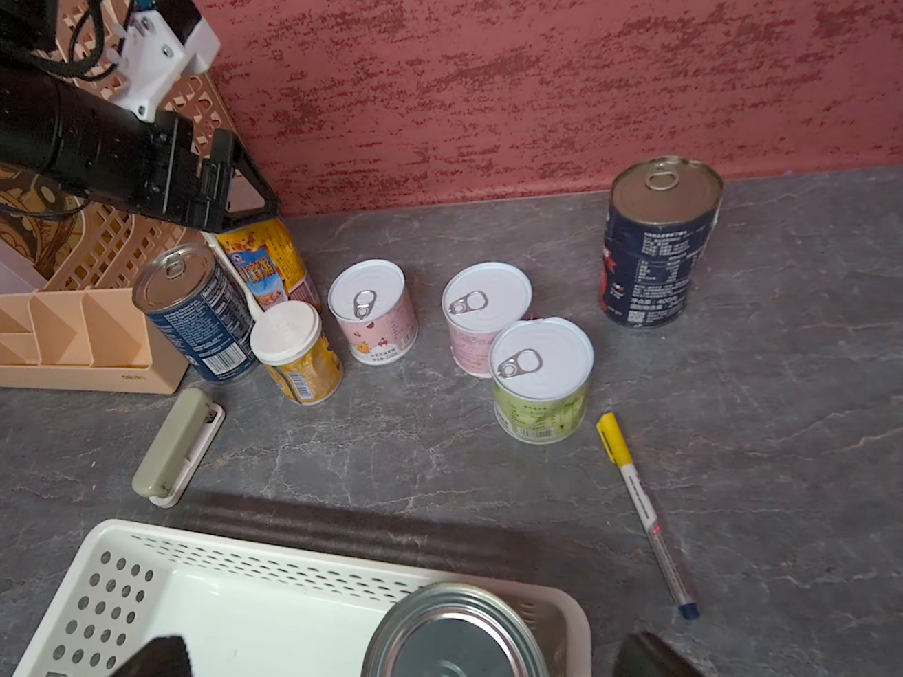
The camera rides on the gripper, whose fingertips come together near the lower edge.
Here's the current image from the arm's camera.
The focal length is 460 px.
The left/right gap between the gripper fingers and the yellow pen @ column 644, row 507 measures 172 mm to the right.
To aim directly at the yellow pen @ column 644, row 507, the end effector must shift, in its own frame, down.
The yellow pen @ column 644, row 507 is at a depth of 323 mm.
